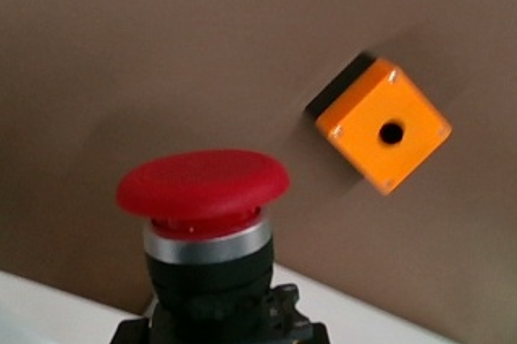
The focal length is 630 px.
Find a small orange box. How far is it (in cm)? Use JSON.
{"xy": [374, 113], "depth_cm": 47.8}
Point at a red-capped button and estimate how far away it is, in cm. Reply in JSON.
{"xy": [207, 194], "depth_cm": 13.5}
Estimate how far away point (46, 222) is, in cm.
51.3
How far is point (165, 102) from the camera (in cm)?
50.1
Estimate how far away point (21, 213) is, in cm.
50.6
